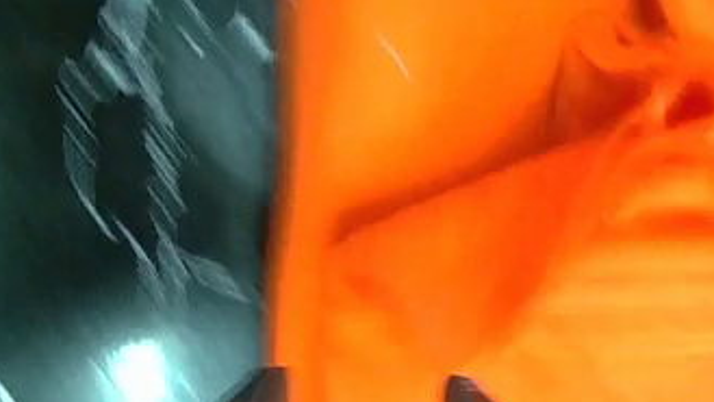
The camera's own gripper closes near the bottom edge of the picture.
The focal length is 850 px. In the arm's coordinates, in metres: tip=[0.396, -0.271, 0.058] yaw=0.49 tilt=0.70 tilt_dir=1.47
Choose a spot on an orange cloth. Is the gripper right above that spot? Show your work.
Orange cloth: at (636, 9)
Spot straight below the gripper: (296, 328)
Error right in the picture ≈ 0.072 m
Error up in the picture ≈ 0.066 m
Picture right, in the arm's axes = (cos(yaw), sin(yaw)) = (cos(0.49), sin(0.49)) = (0.882, 0.471)
Picture up, in the arm's axes = (-sin(yaw), cos(yaw)) = (-0.471, 0.882)
Move = error right × picture right + error up × picture up = 0.072 × (0.882, 0.471) + 0.066 × (-0.471, 0.882) = (0.032, 0.092) m
Target = tip + move = (0.396, -0.271) + (0.032, 0.092) = (0.428, -0.179) m
Distance to move = √(0.032² + 0.092²) = 0.097 m
Lined up (within 0.02 m)? 0.097 ≥ 0.02, so no
